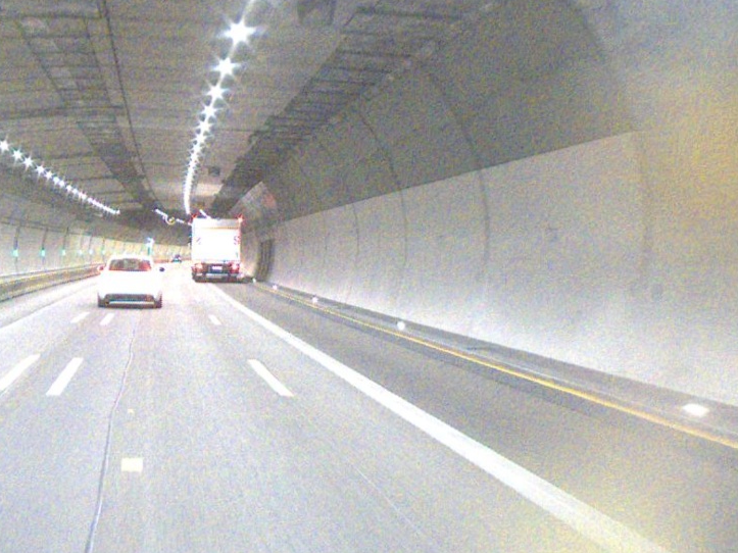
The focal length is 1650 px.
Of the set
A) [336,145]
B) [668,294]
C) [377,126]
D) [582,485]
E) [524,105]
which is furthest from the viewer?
[336,145]

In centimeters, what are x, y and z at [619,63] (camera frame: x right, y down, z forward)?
(305, -250, 2071)

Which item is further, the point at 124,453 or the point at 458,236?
the point at 458,236

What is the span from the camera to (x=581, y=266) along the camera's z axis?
24.2 meters

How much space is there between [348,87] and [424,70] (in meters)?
5.78

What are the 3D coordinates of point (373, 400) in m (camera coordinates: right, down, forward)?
(0.03, 1.27, 17.86)

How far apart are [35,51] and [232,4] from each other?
7.37 m

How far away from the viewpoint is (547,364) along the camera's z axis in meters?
22.9

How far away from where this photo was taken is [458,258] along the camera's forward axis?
33.8 meters

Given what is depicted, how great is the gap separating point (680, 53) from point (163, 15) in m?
10.8

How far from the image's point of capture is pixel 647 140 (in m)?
20.7

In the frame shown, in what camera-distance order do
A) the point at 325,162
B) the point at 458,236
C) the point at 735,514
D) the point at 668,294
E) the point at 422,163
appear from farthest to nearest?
the point at 325,162
the point at 422,163
the point at 458,236
the point at 668,294
the point at 735,514

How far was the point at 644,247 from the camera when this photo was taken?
69.9ft

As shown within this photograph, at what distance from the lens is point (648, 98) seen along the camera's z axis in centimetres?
2027

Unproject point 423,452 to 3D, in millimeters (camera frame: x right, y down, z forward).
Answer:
(417, 1325, 13190)

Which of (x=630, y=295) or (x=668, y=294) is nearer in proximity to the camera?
(x=668, y=294)

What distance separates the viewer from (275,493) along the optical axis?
1064cm

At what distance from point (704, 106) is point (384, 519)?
32.5ft

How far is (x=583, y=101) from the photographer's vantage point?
2279cm

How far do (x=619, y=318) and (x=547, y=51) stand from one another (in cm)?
379

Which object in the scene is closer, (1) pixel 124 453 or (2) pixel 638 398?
(1) pixel 124 453

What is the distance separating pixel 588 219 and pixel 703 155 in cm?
514

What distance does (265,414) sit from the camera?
51.9ft
